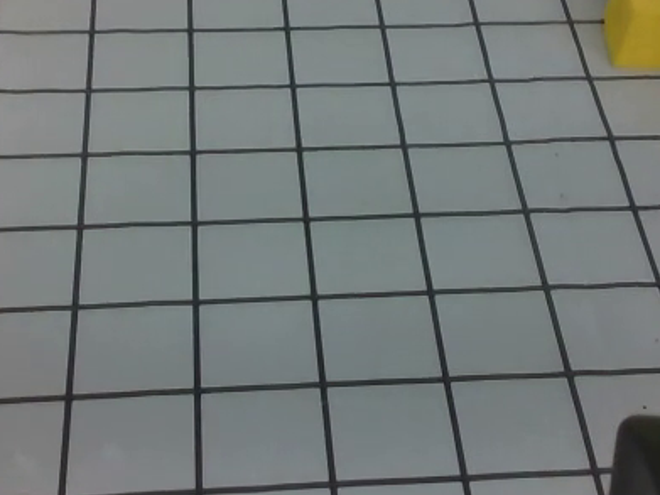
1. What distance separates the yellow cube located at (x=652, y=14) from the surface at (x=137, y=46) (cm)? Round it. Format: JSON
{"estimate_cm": 27}
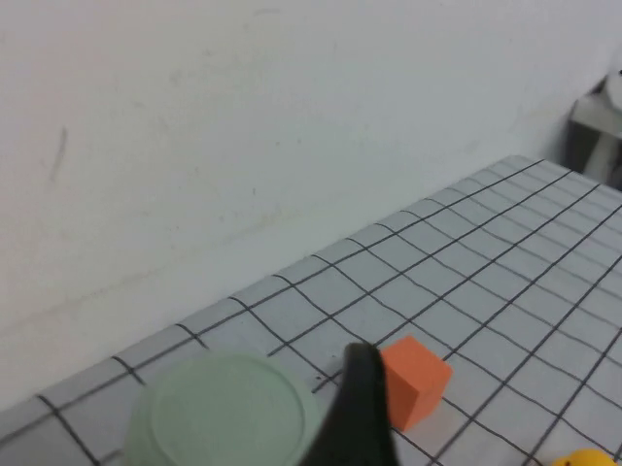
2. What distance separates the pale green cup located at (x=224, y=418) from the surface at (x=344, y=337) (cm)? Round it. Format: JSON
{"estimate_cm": 30}
